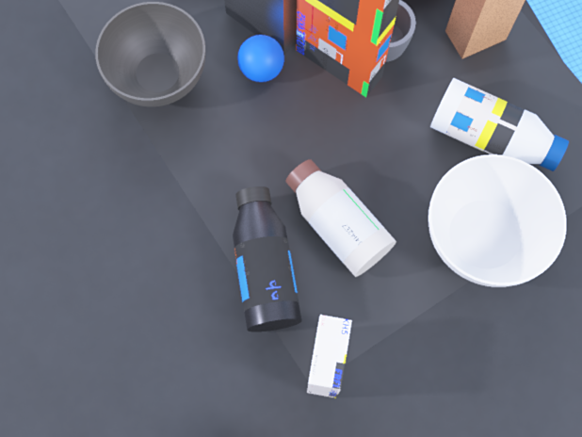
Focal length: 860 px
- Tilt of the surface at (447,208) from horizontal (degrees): 49
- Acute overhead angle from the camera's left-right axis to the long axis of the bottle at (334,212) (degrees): 51
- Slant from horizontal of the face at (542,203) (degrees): 67
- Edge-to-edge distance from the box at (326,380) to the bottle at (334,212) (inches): 1.9
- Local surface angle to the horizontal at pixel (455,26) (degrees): 90
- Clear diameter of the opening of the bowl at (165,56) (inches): 3.7
